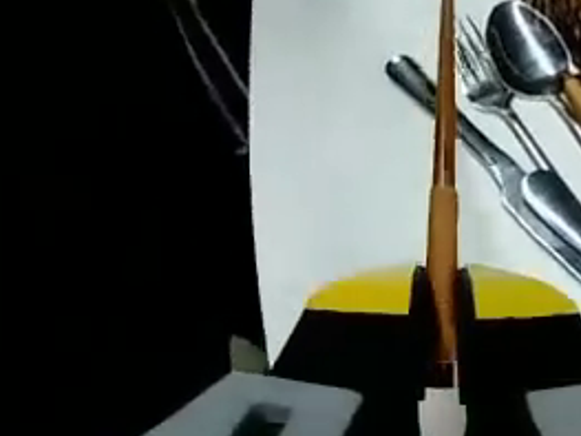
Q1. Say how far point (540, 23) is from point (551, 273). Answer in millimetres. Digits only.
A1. 144

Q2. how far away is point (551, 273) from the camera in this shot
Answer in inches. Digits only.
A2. 7.0

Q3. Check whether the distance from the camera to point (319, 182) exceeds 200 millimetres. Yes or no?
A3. Yes.

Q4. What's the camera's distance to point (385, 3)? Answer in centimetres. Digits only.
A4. 31.7

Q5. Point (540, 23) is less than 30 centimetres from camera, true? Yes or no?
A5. Yes.

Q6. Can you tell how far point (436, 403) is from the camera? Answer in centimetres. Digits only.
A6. 17.2

